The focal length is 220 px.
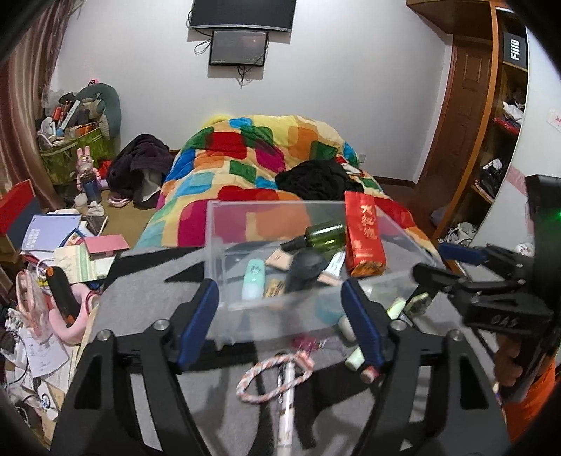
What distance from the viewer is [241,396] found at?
0.135 metres

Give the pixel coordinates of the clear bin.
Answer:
(224,253)

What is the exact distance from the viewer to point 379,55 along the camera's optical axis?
1.291 m

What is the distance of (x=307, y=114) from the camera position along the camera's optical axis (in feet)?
5.294

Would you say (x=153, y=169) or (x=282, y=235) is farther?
(x=153, y=169)

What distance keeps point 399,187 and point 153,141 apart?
2407 millimetres

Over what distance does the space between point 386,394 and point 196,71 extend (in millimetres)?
1784

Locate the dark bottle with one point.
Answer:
(304, 267)

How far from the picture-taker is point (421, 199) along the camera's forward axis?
2071 mm

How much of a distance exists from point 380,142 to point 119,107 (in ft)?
7.808

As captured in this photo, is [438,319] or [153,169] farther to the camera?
[153,169]

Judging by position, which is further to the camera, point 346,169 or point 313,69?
point 313,69

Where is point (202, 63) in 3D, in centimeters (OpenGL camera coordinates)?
(-57.5, 119.7, -116.8)

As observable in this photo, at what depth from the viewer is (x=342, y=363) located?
0.177 meters

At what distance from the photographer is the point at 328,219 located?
1.070 feet

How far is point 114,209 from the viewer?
0.728m

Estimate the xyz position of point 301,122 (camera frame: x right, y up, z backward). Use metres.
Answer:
(0.091, 0.455, -0.862)

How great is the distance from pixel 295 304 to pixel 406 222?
665 millimetres

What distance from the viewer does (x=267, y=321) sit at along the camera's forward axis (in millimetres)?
174
